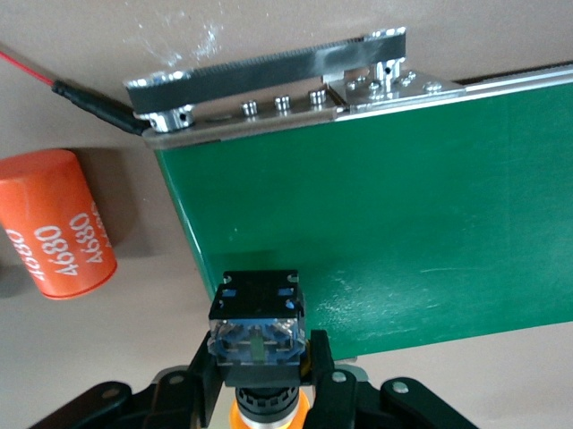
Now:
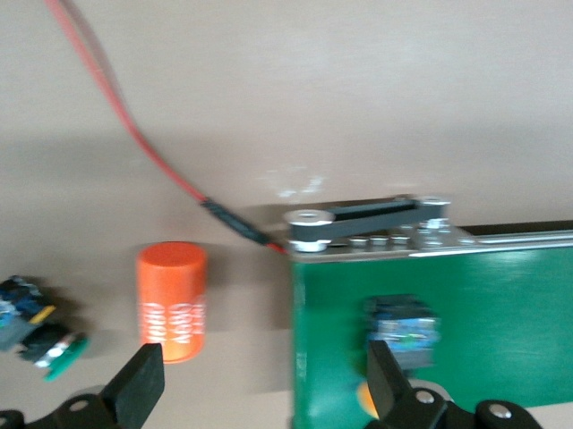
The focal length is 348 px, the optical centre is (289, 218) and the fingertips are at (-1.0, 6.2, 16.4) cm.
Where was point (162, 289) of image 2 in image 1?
[10, 211]
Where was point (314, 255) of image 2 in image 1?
[175, 134]
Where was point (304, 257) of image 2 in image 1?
[160, 139]
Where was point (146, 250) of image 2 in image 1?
[1, 164]
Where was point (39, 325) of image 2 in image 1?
out of view
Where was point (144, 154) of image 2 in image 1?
out of view
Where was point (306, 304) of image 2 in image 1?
[185, 206]
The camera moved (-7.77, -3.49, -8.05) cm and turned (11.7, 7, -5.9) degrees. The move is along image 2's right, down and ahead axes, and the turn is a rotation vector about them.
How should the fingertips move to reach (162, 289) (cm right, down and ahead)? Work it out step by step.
Match in image 1: (10, 211)
Lens distortion: small
Without the rotation = (10, 211) rotated by (-11.7, -7, 5.9) degrees = (-72, 251)
Shift in x = -72 - 162 = -234 px
Pixels from centre = -72 - 289 = -361 px
Depth = (focal length * move right - pixels from centre * move ahead) / shift = (348 * (-7.77) - (-361) * (-8.05)) / (-234) = (-2703.96 - 2906.05) / (-234) = -5610.01 / (-234) = 24.0 cm
Right of the camera = (x - centre x) * depth / focal length = (162 - 289) * 24.0 / 348 = -8.8 cm
Down from the camera = (y - centre y) * depth / focal length = (289 - 218) * 24.0 / 348 = 4.9 cm
Offset = (right, down, depth) - fingertips = (-8.8, 4.9, 24.0) - (-1.0, 6.2, 16.4) = (-7.8, -1.3, 7.6) cm
Would the fingertips close on that exact spot? no
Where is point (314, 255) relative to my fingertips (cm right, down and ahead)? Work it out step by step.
Match in image 1: (175, 134)
Lens distortion: small
Without the rotation = (175, 134) rotated by (-11.7, -7, 5.9) degrees = (136, 191)
Shift in x = 136 - 314 = -178 px
Pixels from centre = 136 - 289 = -153 px
Depth = (focal length * move right - pixels from centre * move ahead) / shift = (348 * (-7.77) - (-153) * (-8.05)) / (-178) = (-2703.96 - 1231.65) / (-178) = -3935.61 / (-178) = 22.1 cm
Right of the camera = (x - centre x) * depth / focal length = (314 - 289) * 22.1 / 348 = 1.6 cm
Down from the camera = (y - centre y) * depth / focal length = (255 - 218) * 22.1 / 348 = 2.3 cm
Offset = (right, down, depth) - fingertips = (1.6, 2.3, 22.1) - (-1.0, 6.2, 16.4) = (2.6, -3.9, 5.7) cm
Would the fingertips close on that exact spot? no
